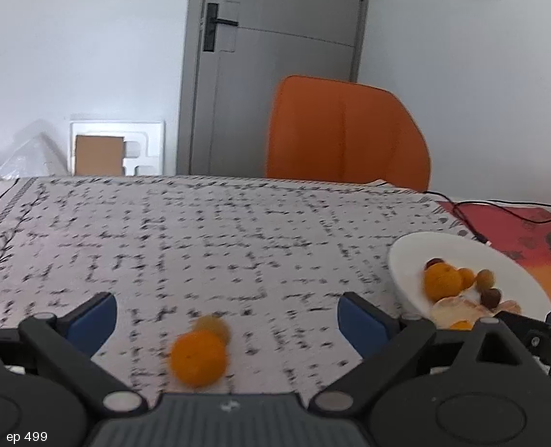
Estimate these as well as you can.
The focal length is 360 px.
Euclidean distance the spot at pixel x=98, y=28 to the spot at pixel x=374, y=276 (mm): 1592
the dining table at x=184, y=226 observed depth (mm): 403
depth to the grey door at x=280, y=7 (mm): 1488
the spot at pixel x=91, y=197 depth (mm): 429
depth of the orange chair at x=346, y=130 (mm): 878
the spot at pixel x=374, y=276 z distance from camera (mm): 375
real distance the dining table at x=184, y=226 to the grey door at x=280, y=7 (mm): 1496
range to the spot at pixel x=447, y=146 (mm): 1189
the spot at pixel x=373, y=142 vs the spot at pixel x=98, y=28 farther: spot at pixel x=98, y=28
